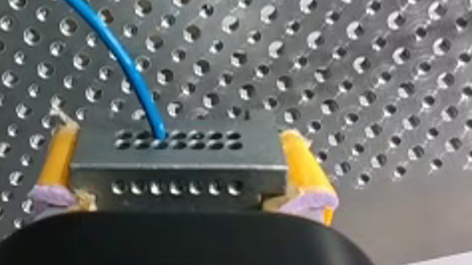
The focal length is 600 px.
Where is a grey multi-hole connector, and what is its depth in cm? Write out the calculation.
Position in the image: (206, 170)
Opposite edges: (72, 165), (285, 165)
Span in pixels = 285 − 72 = 213 px
Real span ≈ 3.9 cm
Distance from the camera = focal length × real span / span in pixels = 600 × 3.9 / 213 = 11.0 cm
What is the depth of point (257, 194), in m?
0.111
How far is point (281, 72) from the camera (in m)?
0.314
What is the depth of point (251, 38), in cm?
31.0
